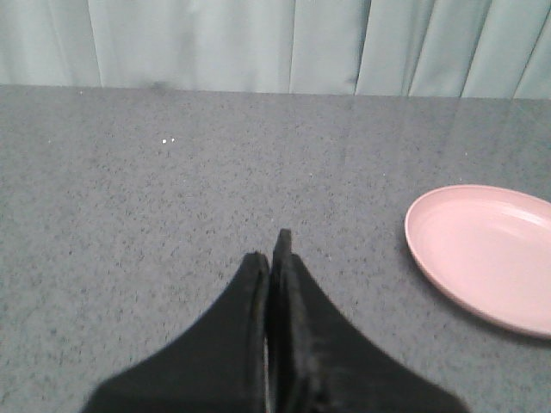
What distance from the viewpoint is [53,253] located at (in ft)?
1.318

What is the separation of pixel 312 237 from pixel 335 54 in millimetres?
390

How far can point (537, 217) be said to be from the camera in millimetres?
452

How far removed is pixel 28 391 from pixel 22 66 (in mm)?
585

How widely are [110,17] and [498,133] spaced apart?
0.620 meters

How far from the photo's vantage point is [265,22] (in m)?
0.675

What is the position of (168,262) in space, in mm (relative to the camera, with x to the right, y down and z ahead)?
(-101, 71, 397)

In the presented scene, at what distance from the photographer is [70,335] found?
0.331 meters

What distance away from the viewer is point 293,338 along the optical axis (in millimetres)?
79

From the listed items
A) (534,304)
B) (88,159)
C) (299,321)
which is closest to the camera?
(299,321)

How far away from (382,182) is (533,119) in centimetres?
35.1

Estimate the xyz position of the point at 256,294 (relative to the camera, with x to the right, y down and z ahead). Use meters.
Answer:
(-0.005, 0.025, 0.097)

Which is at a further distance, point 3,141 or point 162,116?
point 162,116

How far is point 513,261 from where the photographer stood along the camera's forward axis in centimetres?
41.0

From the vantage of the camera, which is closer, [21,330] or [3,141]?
[21,330]

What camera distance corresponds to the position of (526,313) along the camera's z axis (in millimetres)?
358

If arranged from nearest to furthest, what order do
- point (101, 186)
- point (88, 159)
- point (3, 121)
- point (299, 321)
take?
1. point (299, 321)
2. point (101, 186)
3. point (88, 159)
4. point (3, 121)

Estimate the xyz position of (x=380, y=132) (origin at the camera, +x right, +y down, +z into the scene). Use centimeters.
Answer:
(15.5, -8.1, 63.1)

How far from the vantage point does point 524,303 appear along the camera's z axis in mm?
368

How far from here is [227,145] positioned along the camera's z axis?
0.582 metres

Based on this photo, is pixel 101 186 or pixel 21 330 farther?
pixel 101 186

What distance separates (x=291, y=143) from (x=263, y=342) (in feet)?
1.702
